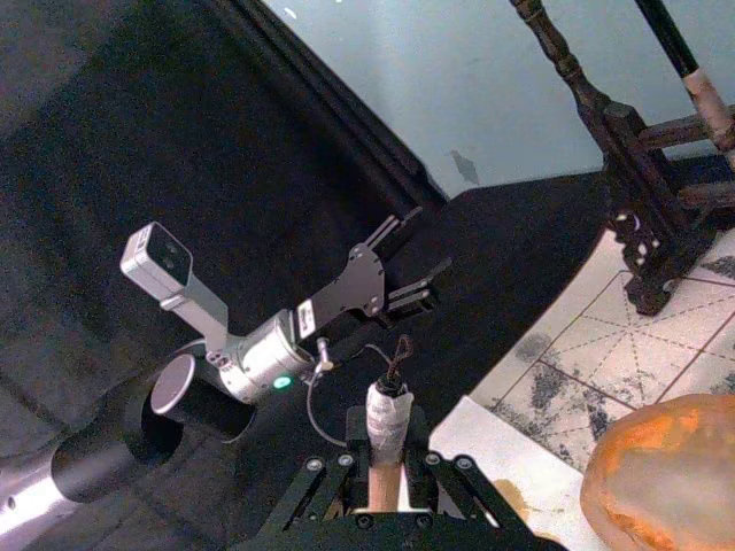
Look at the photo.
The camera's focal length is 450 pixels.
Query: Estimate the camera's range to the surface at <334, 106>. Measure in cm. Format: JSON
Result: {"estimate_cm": 86.2}
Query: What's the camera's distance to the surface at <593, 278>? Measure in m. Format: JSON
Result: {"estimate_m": 0.372}
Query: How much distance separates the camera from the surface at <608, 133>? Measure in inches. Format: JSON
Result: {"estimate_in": 10.6}
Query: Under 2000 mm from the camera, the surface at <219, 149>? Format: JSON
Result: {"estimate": true}
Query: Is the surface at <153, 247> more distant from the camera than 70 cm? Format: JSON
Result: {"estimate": false}
